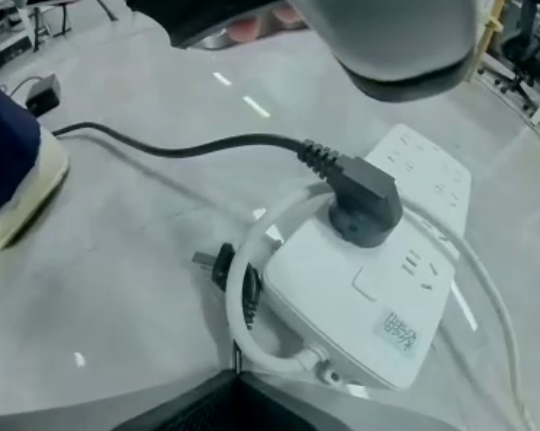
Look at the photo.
- does the camera sit more than 6 centimeters from the power strip located at (362, 289)
- Yes
- For this image, is the spot at pixel (99, 235) less than 6 centimeters away from the camera?
- No
- the depth at the spot at pixel (427, 344)? Roughly is fine.
- 8 centimeters
- please estimate depth for the spot at pixel (109, 248)
Roughly is fine.
- 12 centimeters
- Estimate the distance from the camera to the spot at pixel (185, 97). Roughly is fine.
- 25 centimeters
